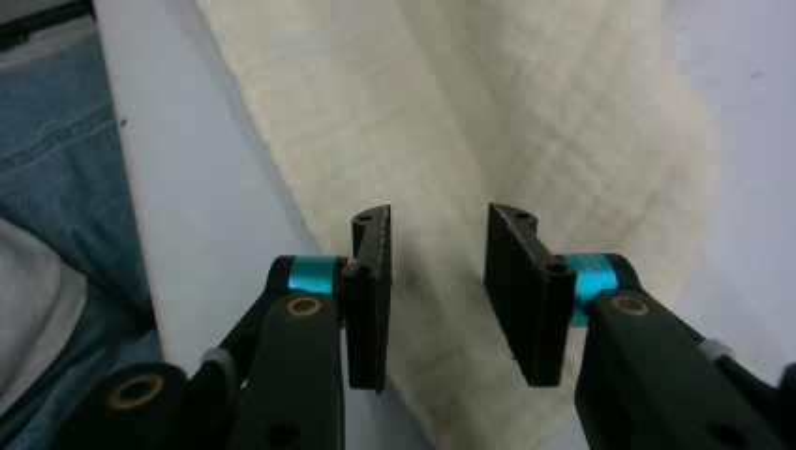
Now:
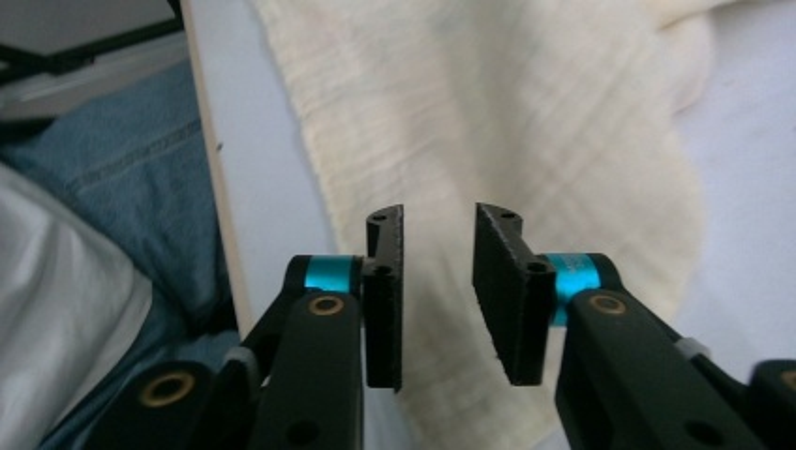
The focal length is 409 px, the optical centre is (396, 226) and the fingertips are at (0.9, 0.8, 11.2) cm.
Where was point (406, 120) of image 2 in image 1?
[367, 80]
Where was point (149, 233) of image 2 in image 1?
[79, 224]
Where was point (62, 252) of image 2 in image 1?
out of view
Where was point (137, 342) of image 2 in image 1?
[72, 343]
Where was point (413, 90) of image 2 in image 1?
[371, 46]
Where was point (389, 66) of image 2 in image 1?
[340, 19]
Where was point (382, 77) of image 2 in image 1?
[333, 31]
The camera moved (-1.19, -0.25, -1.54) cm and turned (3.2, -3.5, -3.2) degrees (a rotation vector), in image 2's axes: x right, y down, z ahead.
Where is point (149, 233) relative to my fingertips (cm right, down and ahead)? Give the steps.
In image 1: (79, 224)
Lens distortion: small
Corrected for the turn = (79, 224) rotated by (-3.2, 3.5, 3.2) degrees = (117, 230)
Shift in x = 117 - 149 = -32 px
Pixels from centre = 117 - 396 = -279 px
Depth = (focal length * move right - pixels from centre * move ahead) / shift = (409 * (-1.19) - (-279) * (-1.54)) / (-32) = (-486.71 - 429.66) / (-32) = -916.37 / (-32) = 28.6 cm
Right of the camera ~ -17.4 cm
Down from the camera ~ 0.5 cm
Offset = (right, down, depth) - fingertips = (-17.4, 0.5, 28.6) - (0.9, 0.8, 11.2) = (-18.3, -0.3, 17.4) cm
If I closed now, would that point be between the fingertips? no
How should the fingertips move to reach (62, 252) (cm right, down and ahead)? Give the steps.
In image 1: out of view, so can't triangulate
Estimated depth ~ 23.0 cm
Right of the camera ~ -19.0 cm
Down from the camera ~ 1.5 cm
Offset = (right, down, depth) - fingertips = (-19.0, 1.5, 23.0) - (0.9, 0.8, 11.2) = (-19.9, 0.7, 11.8) cm
If I closed now, would that point be between the fingertips? no
